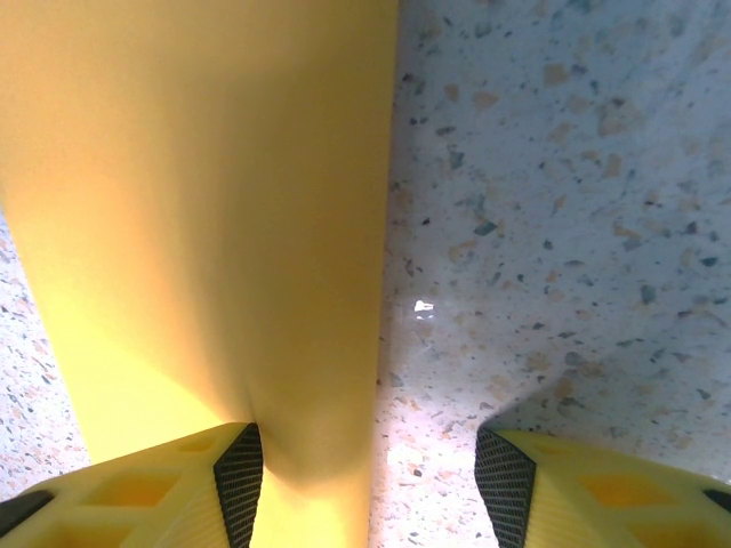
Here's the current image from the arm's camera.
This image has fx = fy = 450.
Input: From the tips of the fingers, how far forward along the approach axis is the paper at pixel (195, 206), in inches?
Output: 0.4 inches
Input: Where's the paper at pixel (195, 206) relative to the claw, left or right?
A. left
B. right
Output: A.
